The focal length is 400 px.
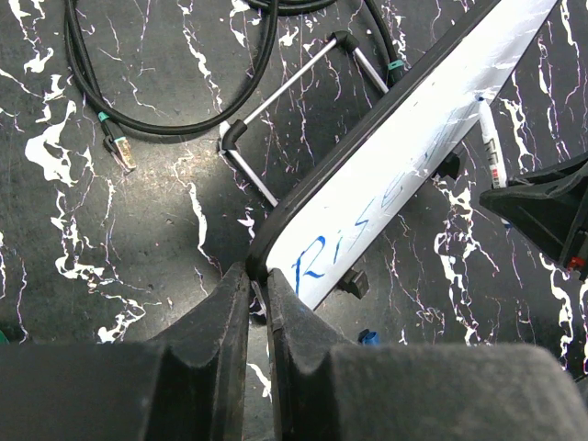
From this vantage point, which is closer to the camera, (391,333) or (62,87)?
(62,87)

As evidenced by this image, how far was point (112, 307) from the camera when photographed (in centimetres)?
27.3

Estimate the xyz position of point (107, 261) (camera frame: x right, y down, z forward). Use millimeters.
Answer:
(-133, 29, 271)

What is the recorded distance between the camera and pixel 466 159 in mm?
408

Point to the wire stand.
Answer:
[307,69]

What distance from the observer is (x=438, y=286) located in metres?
0.395

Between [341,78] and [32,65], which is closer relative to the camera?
[32,65]

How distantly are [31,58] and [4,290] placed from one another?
157 mm

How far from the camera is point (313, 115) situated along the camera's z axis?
341mm

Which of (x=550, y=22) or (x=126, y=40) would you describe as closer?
(x=126, y=40)

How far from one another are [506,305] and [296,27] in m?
0.349

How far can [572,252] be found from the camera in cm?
28.6

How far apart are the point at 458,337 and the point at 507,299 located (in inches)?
2.96

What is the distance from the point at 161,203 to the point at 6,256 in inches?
4.20

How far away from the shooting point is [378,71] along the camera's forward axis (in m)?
0.368

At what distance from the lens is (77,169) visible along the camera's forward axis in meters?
0.264

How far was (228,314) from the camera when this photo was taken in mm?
93

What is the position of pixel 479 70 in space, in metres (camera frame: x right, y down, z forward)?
(0.091, -0.074, 0.202)
